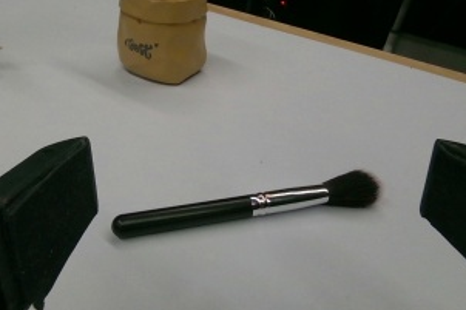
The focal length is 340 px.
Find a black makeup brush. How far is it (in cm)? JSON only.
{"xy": [210, 210], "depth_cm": 17.9}
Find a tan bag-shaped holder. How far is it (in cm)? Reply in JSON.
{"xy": [161, 30], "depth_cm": 28.1}
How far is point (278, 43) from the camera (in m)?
0.422
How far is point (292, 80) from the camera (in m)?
0.340
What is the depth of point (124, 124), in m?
0.258
